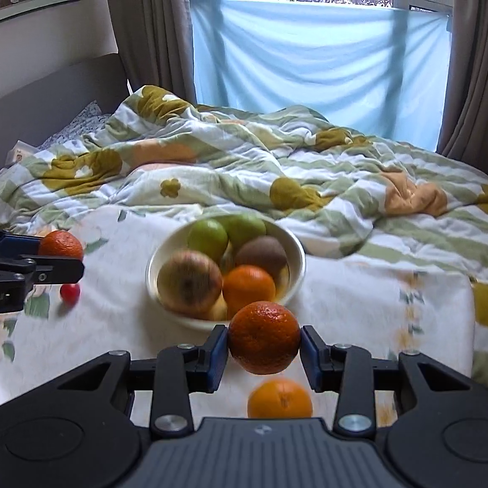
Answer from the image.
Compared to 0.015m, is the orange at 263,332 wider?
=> Yes.
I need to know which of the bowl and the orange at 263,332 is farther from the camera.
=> The bowl.
